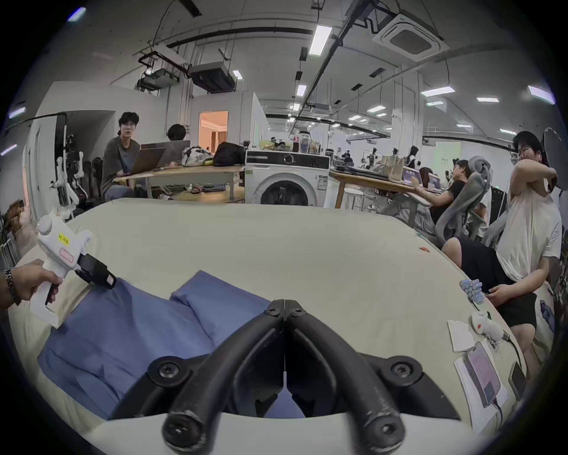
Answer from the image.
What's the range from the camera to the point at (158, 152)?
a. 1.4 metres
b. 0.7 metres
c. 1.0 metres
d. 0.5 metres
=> c
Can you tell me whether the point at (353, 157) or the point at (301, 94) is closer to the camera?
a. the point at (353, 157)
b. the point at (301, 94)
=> b
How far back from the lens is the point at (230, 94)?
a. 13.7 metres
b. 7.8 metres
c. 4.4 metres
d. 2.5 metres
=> c
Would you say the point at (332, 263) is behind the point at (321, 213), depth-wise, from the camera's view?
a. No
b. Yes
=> a
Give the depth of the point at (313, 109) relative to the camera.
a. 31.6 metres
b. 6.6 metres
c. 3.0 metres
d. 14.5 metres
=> b
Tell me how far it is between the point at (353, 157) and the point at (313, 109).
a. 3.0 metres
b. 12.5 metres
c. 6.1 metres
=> a
